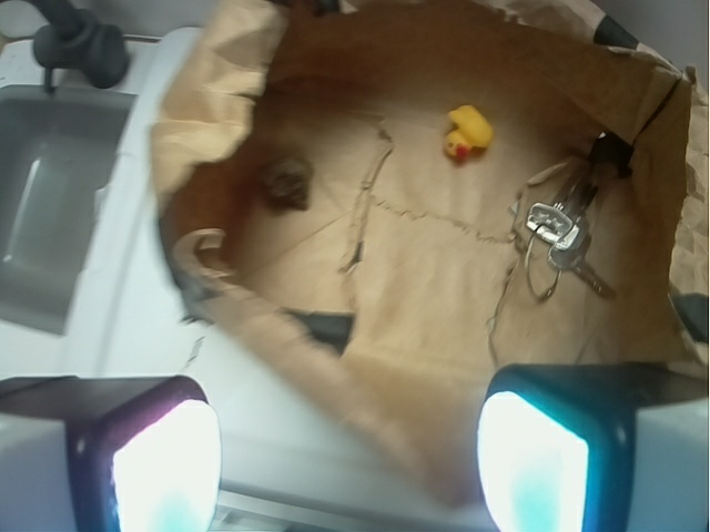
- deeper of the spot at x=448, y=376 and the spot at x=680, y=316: The spot at x=448, y=376
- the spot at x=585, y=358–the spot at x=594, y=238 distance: 7.9 centimeters
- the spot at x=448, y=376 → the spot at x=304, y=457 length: 10.3 centimeters
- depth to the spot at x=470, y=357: 23.2 centimeters
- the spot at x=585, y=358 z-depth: 22.6 centimeters
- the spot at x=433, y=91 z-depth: 24.2 centimeters
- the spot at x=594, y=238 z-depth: 23.4 centimeters
